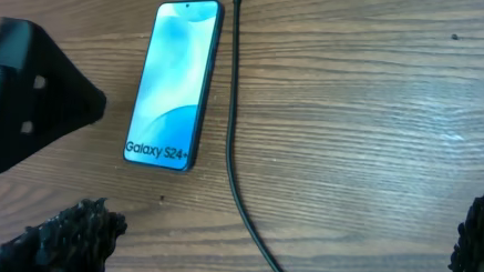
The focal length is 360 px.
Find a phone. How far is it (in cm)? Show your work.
Location: (174, 87)
Edges: (157, 165), (190, 1)
Size in the image = √((190 - 157)² + (165 - 1)²) = 167 px
Physical size ≈ 15.5 cm
Depth = focal length × physical size / size in the image = 360 × 15.5 / 167 = 33.4 cm
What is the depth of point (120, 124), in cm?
34.8
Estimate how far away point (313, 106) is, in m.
0.28
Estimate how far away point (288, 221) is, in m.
0.27
